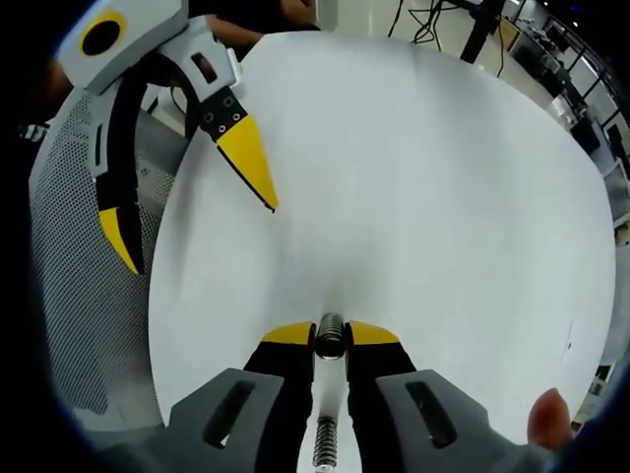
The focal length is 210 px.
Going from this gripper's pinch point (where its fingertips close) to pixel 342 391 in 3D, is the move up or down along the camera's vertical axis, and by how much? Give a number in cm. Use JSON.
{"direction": "down", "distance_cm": 5.6}

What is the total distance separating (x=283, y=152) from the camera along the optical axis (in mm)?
168

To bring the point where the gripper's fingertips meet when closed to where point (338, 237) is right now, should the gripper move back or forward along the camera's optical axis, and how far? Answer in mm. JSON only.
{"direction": "forward", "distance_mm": 25}

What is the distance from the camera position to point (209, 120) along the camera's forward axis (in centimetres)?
8.2

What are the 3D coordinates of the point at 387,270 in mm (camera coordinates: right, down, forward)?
(47, 26, 144)

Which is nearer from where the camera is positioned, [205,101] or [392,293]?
[205,101]

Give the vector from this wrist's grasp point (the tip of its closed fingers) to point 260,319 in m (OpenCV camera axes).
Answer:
(-0.049, 0.000, 0.013)

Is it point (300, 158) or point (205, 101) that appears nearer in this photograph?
point (205, 101)

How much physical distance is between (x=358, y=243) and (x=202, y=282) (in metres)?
0.127

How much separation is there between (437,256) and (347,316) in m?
0.082

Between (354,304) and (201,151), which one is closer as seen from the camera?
(354,304)

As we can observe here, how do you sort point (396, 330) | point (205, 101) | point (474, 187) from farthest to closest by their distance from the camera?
point (474, 187) > point (396, 330) > point (205, 101)

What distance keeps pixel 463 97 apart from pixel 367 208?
0.743ft

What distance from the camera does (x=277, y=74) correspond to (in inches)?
7.77

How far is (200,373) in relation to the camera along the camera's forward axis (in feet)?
0.419

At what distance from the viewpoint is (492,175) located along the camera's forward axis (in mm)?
159

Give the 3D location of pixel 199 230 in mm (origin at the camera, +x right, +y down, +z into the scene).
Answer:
(-105, -4, 156)

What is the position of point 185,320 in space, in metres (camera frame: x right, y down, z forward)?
(-0.116, 0.073, 0.139)

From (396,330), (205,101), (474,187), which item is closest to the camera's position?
(205,101)

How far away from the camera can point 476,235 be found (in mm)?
147

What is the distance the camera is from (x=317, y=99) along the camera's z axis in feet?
0.600

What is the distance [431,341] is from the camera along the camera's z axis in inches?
5.10

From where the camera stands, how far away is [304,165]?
0.165 meters

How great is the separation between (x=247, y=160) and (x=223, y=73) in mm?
51

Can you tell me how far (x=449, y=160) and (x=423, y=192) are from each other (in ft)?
0.170

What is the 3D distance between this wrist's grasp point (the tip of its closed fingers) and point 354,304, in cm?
2.6

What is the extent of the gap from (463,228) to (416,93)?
0.536ft
